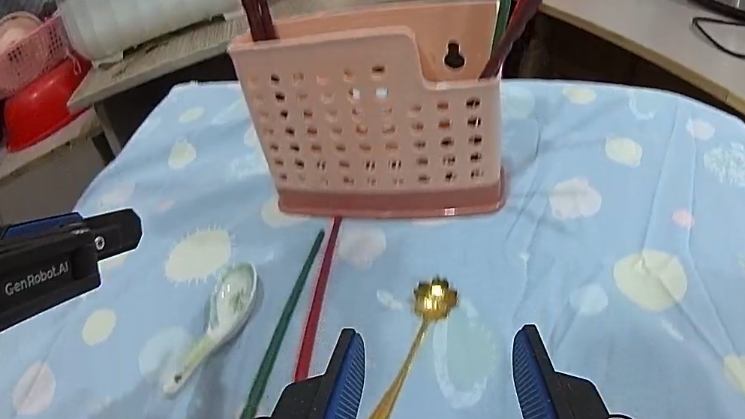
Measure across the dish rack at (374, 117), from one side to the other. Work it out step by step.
Actual size: about 16.0 cm
Edges: (361, 9), (376, 217)
Size in the image = sqrt((376 - 361)^2 + (217 - 9)^2) = 209 px
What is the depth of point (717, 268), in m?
0.282
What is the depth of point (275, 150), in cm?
34.4
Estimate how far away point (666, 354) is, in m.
0.237
